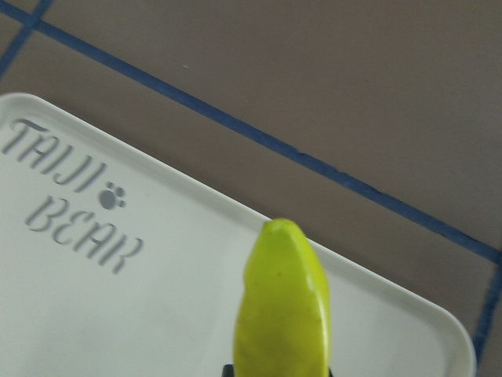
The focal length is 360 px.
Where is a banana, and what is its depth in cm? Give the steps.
Position in the image: (283, 326)
Edge pixels: (242, 297), (328, 297)
Size in pixels = 328 − 242 = 86 px
Real size ≈ 3.3 cm
Depth = focal length × real size / size in pixels = 360 × 3.3 / 86 = 13.8 cm
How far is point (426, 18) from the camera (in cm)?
30.1
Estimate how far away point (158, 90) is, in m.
0.285
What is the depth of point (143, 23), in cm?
29.6
